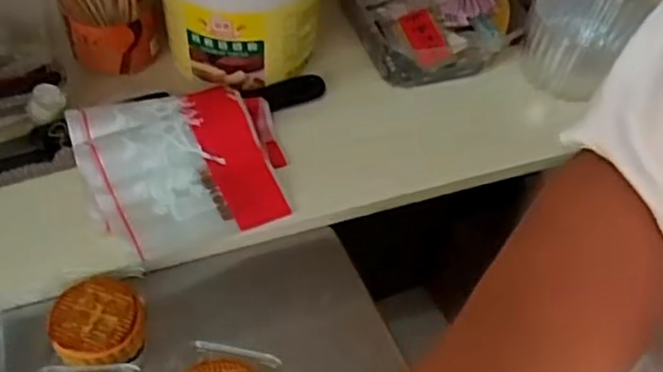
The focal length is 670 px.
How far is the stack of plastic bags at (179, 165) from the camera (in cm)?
55.8
